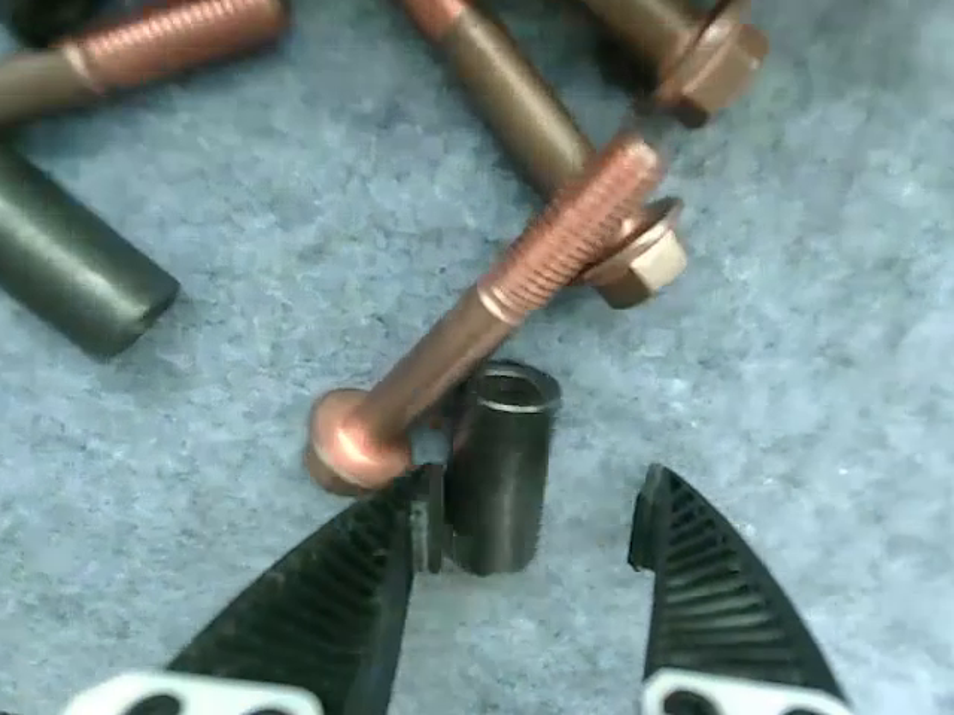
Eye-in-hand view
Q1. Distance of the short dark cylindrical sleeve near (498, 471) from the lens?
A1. ~11.0 cm

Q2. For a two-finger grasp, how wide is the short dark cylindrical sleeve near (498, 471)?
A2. ~1.7 cm

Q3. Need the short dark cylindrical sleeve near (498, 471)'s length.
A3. ~3.7 cm

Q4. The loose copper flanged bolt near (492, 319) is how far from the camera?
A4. ~9.9 cm

